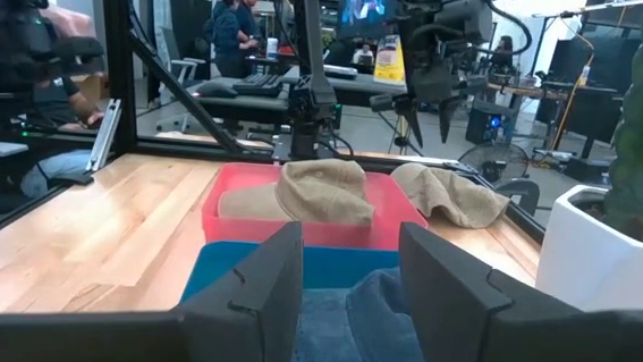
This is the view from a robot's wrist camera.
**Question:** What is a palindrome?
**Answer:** A palindrome is a word or phrase that reads the same forwards and backwards, such as "level".

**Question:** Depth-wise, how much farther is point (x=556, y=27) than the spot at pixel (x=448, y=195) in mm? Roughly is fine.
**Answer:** 3308 mm.

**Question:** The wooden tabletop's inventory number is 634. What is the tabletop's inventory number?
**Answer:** 634

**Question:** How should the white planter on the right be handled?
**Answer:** Keep it upright and hold it firmly by its sides so that nothing spills out.

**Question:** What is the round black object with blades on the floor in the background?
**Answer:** A fan

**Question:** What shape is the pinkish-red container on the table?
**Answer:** Rectangular with rounded corners

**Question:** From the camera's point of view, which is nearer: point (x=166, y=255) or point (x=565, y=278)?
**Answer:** Point (x=565, y=278).

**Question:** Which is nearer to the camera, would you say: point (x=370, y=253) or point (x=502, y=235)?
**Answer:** Point (x=370, y=253).

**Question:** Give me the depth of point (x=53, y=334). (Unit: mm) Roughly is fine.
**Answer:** 34 mm.

